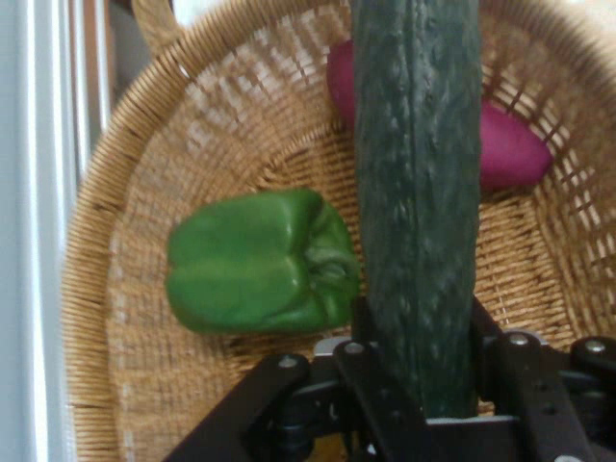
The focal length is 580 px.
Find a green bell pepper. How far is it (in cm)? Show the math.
Position in the image: (264, 262)
Endpoints: (168, 260), (356, 260)
Span in pixels = 356 - 168 = 188 px
Actual span ≈ 8.6 cm
Depth = focal length * actual span / span in pixels = 580 * 8.6 / 188 = 26.5 cm
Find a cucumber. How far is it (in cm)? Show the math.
Position in the image: (418, 47)
Endpoints: (360, 208), (477, 208)
Span in pixels = 477 - 360 = 117 px
Actual span ≈ 2.9 cm
Depth = focal length * actual span / span in pixels = 580 * 2.9 / 117 = 14.4 cm
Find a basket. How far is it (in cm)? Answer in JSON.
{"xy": [227, 115], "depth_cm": 31.3}
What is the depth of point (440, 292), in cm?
14.5
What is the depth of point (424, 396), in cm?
15.1
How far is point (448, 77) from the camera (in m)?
0.134
